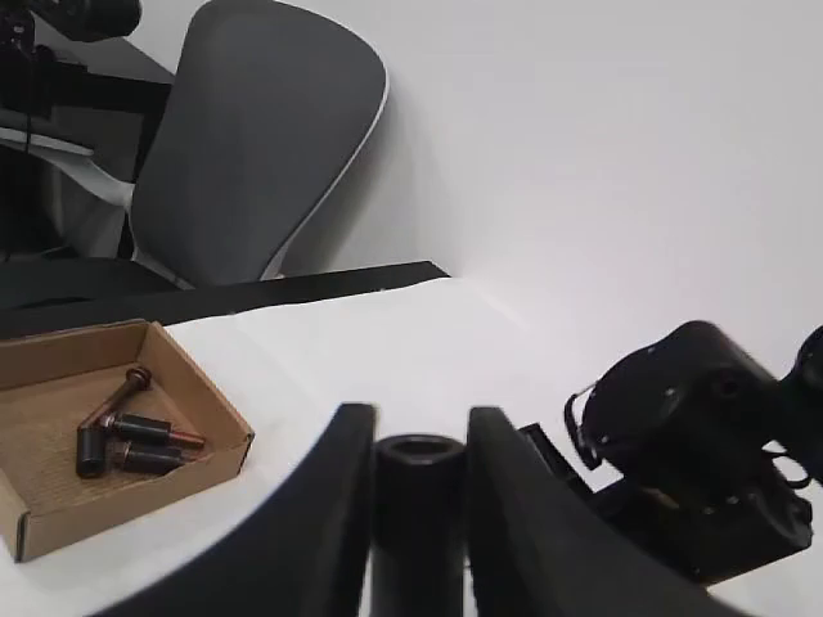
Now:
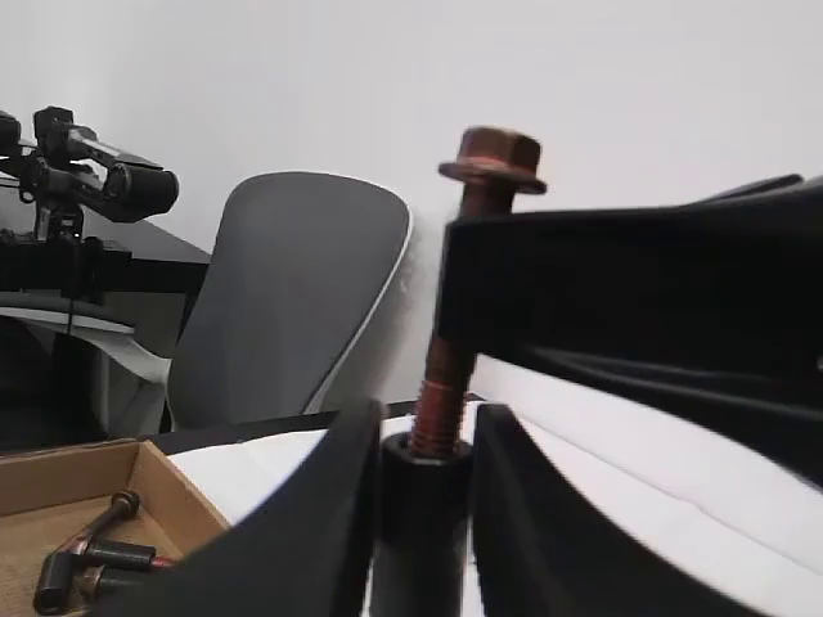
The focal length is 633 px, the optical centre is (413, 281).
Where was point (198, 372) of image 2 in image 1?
[164, 204]
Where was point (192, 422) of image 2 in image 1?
[157, 253]
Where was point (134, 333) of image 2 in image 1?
[93, 155]
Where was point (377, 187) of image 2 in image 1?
[353, 34]
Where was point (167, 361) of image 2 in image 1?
[130, 187]
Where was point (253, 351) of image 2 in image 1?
[222, 193]
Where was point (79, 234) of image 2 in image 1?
[30, 43]
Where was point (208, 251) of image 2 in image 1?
[170, 70]
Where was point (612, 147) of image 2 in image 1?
[604, 42]
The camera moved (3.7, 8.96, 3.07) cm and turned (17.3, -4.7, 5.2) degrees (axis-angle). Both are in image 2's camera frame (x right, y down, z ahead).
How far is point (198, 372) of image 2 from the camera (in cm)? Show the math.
Match in image 1: (164, 204)
Lens distortion: small
Corrected for the turn = (164, 204) rotated by (-17.3, 4.7, -5.2) degrees = (222, 417)
Shift in y = 417 - 372 = 45 px
Pixels from centre = 417 - 281 = 136 px
Depth = (focal length * move down - pixels from centre * move ahead) / shift = (633 * 8.96 - 136 * 3.07) / 45 = (5671.68 - 417.52) / 45 = 5254.16 / 45 = 116.8 cm
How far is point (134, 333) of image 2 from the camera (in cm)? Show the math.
Match in image 1: (93, 155)
Lens distortion: small
Corrected for the turn = (93, 155) rotated by (-17.3, 4.7, -5.2) degrees = (157, 375)
Shift in y = 375 - 333 = 42 px
Pixels from centre = 375 - 281 = 94 px
Depth = (focal length * move down - pixels from centre * move ahead) / shift = (633 * 8.96 - 94 * 3.07) / 42 = (5671.68 - 288.58) / 42 = 5383.1 / 42 = 128.2 cm
